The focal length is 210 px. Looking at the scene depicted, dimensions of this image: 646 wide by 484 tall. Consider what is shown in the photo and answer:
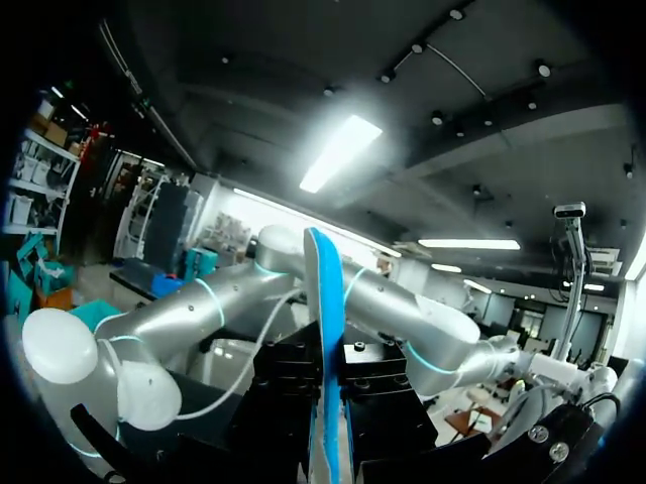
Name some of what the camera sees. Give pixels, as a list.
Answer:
- blue insole (328, 353)

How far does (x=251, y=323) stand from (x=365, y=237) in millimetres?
4113

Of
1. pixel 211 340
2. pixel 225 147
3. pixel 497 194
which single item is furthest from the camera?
pixel 225 147

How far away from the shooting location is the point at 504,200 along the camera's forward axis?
2392 millimetres

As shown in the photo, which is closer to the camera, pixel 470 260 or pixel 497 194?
pixel 497 194

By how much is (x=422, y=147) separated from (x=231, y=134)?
3191mm

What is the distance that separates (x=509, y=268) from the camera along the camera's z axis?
14.504ft

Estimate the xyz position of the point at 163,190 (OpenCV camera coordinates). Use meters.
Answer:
(-1.450, -0.504, 1.401)

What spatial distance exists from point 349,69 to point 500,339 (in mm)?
2355

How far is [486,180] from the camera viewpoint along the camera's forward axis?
227.8cm

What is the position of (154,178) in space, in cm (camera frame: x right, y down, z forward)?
(-356.4, -140.9, 312.2)

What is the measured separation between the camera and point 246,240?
15.352 feet

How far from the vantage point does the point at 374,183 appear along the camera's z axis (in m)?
3.25

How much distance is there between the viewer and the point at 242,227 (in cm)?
471.8

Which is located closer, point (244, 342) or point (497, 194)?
point (244, 342)

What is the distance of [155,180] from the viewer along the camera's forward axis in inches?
123.15

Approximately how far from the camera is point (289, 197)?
203.49 inches

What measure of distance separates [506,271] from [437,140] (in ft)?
17.30
